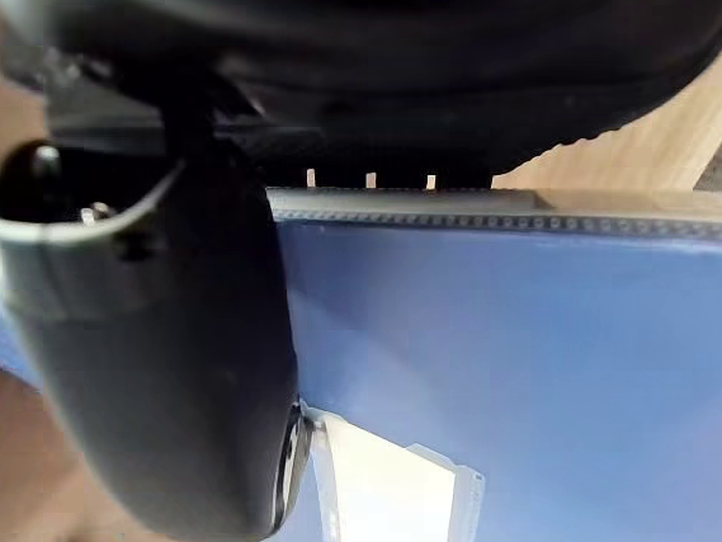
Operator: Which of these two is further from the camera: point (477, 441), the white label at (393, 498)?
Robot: the white label at (393, 498)
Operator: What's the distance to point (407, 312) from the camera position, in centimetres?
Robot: around 6.0 cm
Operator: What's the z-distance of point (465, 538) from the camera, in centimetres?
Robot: around 8.3 cm
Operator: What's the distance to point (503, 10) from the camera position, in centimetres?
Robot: around 4.3 cm
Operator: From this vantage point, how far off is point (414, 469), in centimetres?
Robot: around 8.1 cm
